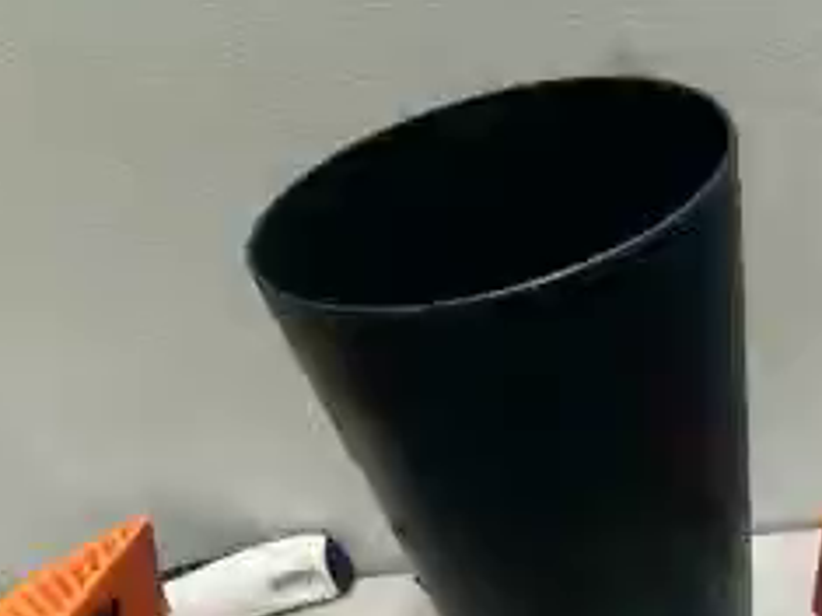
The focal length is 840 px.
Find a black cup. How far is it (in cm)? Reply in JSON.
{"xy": [512, 425], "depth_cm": 13.2}
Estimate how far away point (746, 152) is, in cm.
20.5
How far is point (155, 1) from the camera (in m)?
0.200
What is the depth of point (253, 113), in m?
0.213
